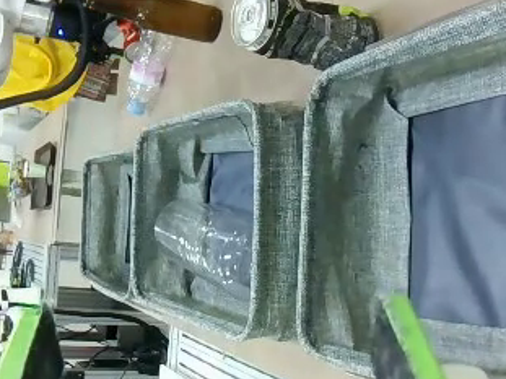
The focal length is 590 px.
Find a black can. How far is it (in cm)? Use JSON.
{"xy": [275, 23], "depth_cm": 44.9}
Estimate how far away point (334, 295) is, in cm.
44.8
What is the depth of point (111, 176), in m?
1.052
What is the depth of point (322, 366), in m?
0.530
